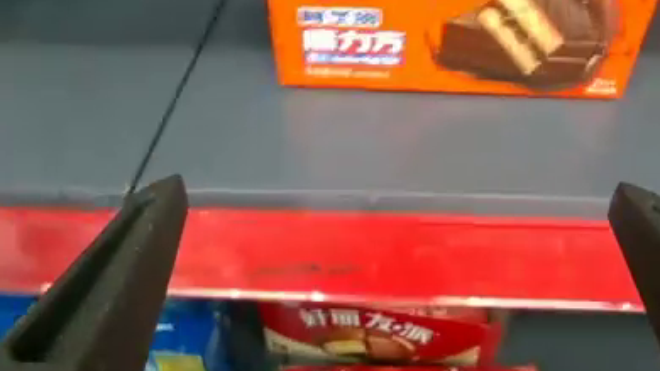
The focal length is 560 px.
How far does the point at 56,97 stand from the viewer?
306 mm

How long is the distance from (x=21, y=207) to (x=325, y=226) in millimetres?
134

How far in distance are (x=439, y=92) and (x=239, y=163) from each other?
111 millimetres

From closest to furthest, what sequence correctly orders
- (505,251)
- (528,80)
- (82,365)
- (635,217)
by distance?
(82,365) < (635,217) < (505,251) < (528,80)

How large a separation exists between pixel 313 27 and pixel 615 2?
0.140m

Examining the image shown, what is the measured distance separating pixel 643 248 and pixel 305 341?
0.529 meters

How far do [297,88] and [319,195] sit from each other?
3.32 inches

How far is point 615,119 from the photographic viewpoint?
268mm

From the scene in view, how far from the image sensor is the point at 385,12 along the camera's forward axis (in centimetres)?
26.8

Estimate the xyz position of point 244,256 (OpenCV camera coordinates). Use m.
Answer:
(-0.036, 0.031, 0.242)

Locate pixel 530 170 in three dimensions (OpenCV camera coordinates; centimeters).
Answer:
(8.9, -0.7, 24.3)

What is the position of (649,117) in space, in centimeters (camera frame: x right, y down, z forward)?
(15.8, -3.4, 26.7)

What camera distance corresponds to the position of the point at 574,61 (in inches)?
10.55

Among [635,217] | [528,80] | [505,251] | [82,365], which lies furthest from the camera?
[528,80]

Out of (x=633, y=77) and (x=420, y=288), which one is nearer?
(x=420, y=288)

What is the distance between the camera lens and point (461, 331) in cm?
54.4

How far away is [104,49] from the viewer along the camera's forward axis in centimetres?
34.1

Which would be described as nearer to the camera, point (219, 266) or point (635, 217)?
point (635, 217)

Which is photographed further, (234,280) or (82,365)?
(234,280)

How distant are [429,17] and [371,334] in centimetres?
38.7

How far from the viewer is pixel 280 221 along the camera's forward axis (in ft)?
0.770

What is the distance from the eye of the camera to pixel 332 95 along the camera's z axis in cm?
29.7

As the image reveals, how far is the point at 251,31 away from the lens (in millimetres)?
353
